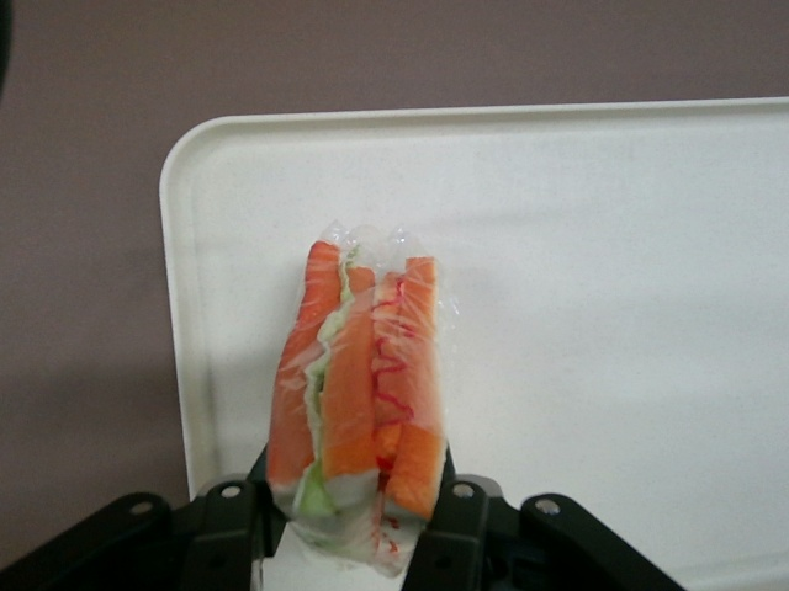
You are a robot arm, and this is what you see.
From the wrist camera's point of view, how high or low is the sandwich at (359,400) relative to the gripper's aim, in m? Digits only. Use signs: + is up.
+0.038
